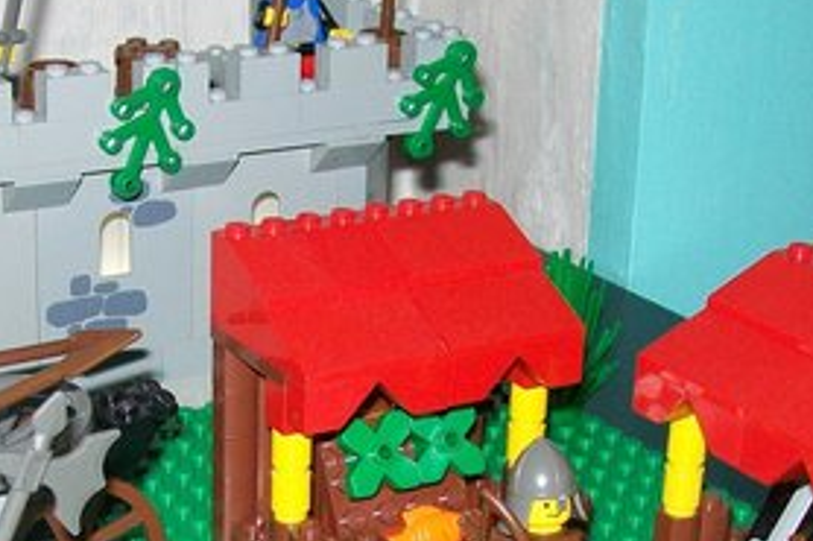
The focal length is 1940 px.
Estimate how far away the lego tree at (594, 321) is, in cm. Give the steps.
Edges: (567, 249), (589, 408)
Physical size ≈ 3.9 cm
Apparent size = √((589 - 567)² + (408 - 249)²) = 161 px
Depth = focal length · physical size / apparent size = 1940 · 3.9 / 161 = 47.0 cm
